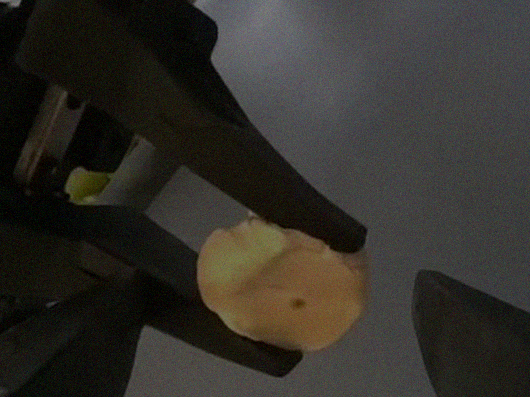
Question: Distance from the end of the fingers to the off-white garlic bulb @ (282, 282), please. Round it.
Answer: 0.02 meters

